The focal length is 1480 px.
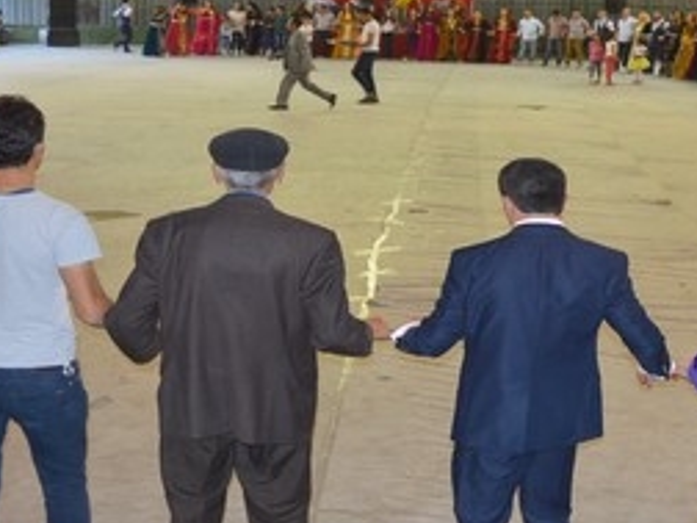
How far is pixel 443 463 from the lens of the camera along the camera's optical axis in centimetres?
504

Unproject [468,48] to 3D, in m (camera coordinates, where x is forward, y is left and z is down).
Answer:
(32.94, -2.69, -4.78)

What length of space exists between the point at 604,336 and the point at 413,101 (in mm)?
13163

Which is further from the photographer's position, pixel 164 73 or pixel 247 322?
pixel 164 73

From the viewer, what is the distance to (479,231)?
369 inches

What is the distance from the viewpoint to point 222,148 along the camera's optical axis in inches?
134

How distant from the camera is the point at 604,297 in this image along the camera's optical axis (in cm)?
342

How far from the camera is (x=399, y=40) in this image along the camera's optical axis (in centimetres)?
3313

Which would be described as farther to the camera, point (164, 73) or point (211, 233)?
point (164, 73)

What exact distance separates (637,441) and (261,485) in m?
2.16

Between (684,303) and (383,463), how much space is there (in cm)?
313

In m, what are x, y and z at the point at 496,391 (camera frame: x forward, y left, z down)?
(3.44, -0.35, 0.30)

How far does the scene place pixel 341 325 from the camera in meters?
3.41

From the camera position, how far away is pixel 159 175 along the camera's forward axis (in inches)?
458

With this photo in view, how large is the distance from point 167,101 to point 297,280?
51.9 ft

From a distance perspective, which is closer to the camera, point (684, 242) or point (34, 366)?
point (34, 366)

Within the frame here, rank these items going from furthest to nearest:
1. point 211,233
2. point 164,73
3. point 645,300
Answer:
point 164,73 > point 645,300 > point 211,233

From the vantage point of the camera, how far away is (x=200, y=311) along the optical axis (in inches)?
134

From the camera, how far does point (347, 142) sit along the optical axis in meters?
14.1

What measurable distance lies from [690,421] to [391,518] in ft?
5.16

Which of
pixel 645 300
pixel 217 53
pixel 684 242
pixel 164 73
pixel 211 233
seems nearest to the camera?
pixel 211 233

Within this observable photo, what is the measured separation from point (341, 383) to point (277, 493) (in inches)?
96.1

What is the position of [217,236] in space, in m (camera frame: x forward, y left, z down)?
(3.37, 0.29, -0.06)
